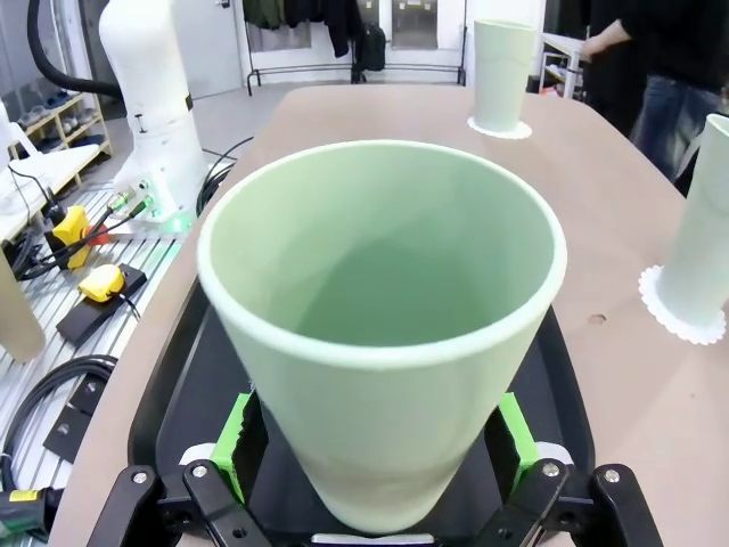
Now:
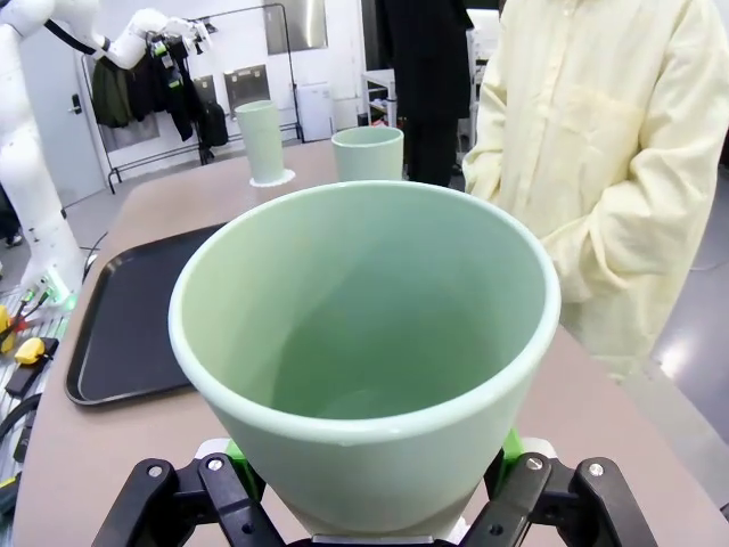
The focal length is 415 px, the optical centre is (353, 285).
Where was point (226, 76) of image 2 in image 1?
[393, 2]
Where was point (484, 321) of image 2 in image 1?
moved
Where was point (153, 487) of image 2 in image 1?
on the gripper
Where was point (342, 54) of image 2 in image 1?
[526, 7]
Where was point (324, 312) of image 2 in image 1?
moved
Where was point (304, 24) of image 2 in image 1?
out of view
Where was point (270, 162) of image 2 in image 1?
[501, 94]
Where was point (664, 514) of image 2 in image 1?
out of view
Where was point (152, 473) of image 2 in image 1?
on the gripper
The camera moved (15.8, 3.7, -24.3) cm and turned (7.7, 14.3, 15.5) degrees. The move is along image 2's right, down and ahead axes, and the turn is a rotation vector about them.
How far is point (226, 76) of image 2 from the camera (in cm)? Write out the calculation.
Same point in image 1: (393, 2)
Lens distortion: too large to triangulate
Depth ≈ 283.6 cm
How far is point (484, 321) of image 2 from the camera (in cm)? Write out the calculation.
Same point in image 1: it moved, so can't triangulate
Depth ≈ 10.9 cm
